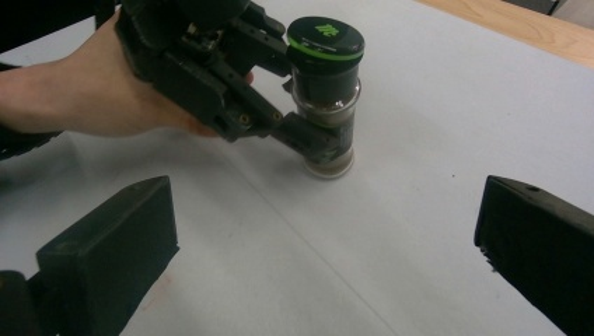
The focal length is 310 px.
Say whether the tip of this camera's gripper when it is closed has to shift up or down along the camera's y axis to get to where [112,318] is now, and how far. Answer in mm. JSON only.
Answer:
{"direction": "down", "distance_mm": 25}

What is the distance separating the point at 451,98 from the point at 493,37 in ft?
0.345

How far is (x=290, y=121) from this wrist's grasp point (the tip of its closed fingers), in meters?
0.075

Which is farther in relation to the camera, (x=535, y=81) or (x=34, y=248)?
(x=535, y=81)

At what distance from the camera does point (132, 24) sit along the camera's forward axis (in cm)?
14.1

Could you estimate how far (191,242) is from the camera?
0.718 feet

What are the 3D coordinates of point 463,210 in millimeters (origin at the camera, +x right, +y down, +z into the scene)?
(117, 30, 214)

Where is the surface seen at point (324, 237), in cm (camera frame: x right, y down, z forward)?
(1.9, 4.9, 21.2)

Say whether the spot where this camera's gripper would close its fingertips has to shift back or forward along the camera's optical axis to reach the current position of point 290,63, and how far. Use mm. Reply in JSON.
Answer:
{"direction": "forward", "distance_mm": 50}

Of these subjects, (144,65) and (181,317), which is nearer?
(144,65)

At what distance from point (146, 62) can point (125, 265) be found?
0.377 ft

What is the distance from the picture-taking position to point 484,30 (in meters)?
0.320

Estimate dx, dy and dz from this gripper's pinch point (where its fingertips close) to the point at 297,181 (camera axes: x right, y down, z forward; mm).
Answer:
(-8, 4, 127)

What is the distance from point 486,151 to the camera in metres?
0.238

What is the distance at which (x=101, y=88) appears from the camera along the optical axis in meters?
0.177

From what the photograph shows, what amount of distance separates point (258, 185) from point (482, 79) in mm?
229

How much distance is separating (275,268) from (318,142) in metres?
0.089

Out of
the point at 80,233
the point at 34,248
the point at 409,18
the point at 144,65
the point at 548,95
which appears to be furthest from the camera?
the point at 409,18

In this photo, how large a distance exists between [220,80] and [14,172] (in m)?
0.243

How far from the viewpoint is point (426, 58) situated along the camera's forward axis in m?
0.305

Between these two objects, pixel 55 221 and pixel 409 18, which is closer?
pixel 55 221

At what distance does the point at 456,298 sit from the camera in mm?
183

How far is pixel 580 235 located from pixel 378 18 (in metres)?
0.343

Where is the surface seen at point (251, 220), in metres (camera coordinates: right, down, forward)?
(-0.033, 0.039, 0.224)

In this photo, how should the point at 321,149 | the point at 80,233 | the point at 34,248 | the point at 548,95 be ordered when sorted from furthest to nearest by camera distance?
1. the point at 548,95
2. the point at 34,248
3. the point at 321,149
4. the point at 80,233

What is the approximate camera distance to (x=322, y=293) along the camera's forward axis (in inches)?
7.55

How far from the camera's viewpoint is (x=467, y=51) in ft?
1.000
